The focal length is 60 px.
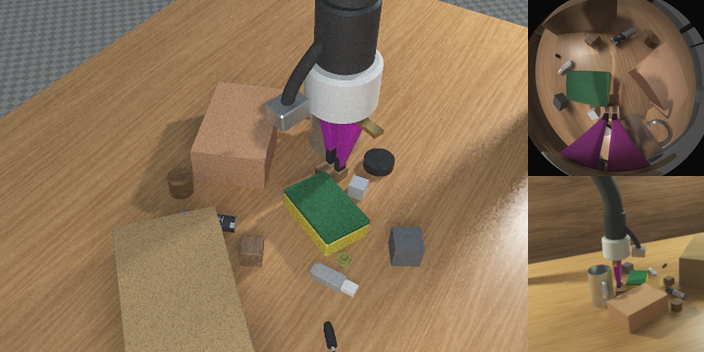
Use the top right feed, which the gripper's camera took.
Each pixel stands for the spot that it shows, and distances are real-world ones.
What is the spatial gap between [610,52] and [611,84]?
6.7 centimetres

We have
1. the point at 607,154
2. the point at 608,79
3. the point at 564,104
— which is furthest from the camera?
the point at 607,154

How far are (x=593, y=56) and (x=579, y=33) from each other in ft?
0.333

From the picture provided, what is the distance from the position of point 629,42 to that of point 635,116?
16.3 centimetres

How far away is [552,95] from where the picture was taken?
0.125 metres

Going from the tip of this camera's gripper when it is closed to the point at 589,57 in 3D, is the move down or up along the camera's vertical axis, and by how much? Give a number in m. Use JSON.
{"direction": "up", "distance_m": 0.117}

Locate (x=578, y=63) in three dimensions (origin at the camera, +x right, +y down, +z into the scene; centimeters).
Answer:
(-8.7, -5.6, 11.5)

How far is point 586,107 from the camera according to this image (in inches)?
5.05

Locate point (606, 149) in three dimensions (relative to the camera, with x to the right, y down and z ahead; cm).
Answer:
(-3.9, 24.4, 15.4)

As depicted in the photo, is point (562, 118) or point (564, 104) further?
point (562, 118)

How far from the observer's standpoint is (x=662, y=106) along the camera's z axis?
3.00 inches

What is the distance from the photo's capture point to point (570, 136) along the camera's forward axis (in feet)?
0.488

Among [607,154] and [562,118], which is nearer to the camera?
[562,118]

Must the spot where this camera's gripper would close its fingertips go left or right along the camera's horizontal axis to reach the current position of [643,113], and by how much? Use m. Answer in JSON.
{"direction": "right", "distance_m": 0.077}

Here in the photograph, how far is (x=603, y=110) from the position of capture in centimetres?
12.9

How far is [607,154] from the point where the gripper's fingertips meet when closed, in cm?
25.0

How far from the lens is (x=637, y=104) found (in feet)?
0.420

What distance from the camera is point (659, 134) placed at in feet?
0.483

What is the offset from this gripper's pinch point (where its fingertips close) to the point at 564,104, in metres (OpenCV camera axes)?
(-0.118, -0.012, 0.006)

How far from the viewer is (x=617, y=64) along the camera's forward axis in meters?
0.117

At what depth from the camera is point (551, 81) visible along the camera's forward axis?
0.392 ft

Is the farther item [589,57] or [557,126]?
[557,126]

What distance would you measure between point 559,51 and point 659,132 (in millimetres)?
437

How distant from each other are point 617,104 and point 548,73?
25.0 cm

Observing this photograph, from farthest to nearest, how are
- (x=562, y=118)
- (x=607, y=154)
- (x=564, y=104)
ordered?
(x=607, y=154) > (x=562, y=118) > (x=564, y=104)

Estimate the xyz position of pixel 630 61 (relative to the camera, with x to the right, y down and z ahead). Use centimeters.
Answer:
(3.0, -5.5, 11.6)

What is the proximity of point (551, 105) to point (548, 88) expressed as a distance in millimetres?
60
